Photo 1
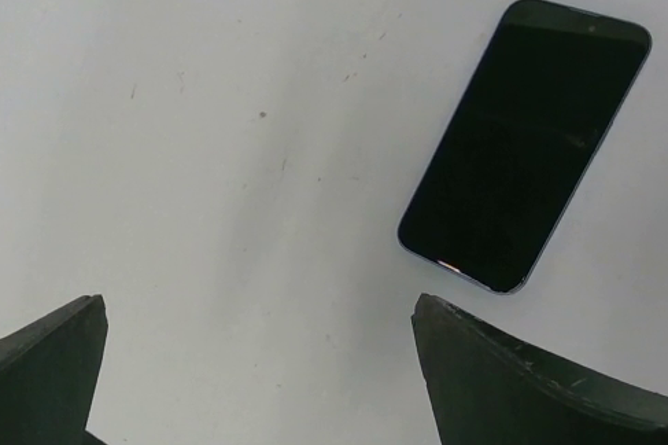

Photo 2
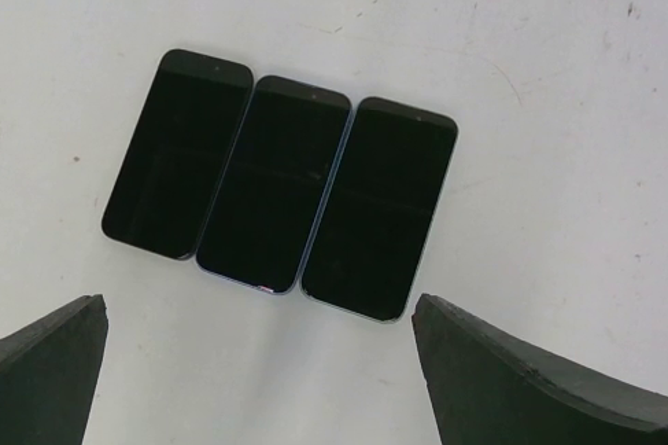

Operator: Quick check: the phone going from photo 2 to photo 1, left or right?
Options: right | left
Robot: right
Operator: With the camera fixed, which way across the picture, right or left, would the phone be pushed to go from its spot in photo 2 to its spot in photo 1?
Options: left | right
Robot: right
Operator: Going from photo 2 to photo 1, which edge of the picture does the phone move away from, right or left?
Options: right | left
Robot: left
